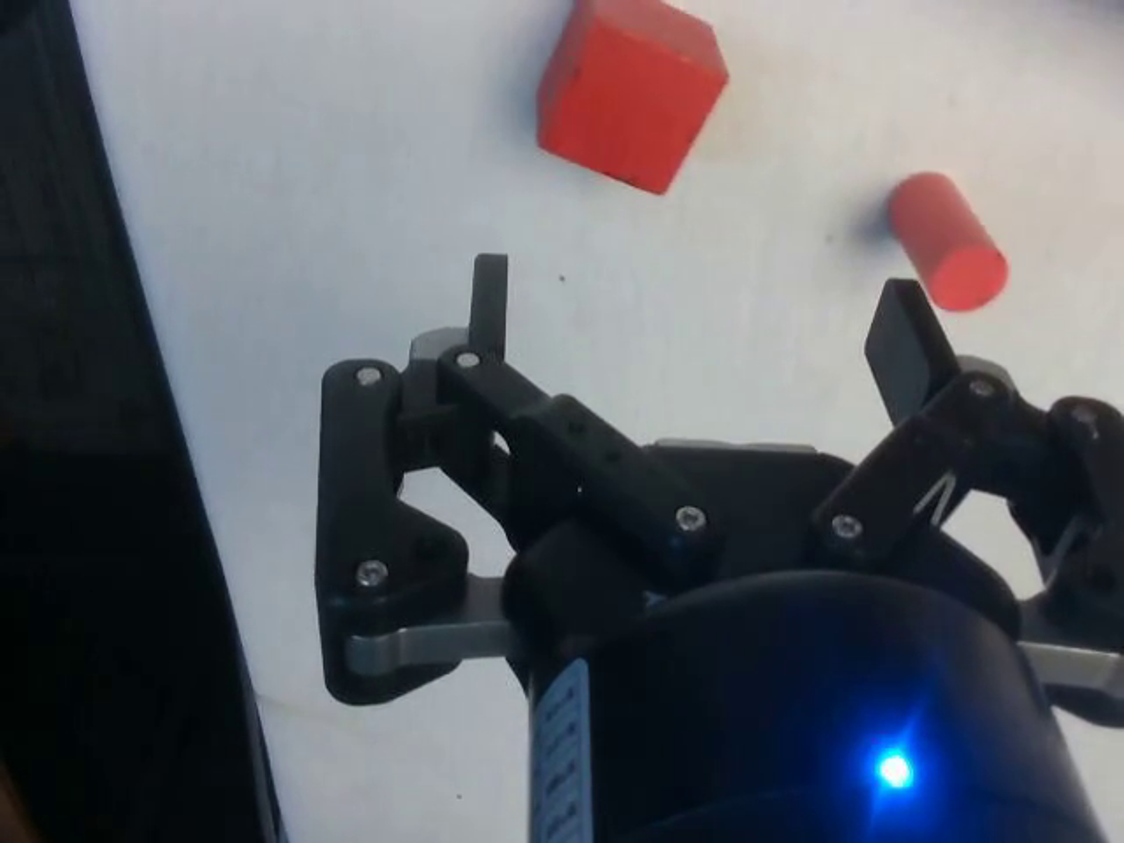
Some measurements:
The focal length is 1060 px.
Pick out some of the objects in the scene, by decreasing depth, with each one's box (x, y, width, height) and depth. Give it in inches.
red cylinder: [889, 172, 119, 139], 15.2 in
red cube: [537, 0, 192, 193], 13.9 in

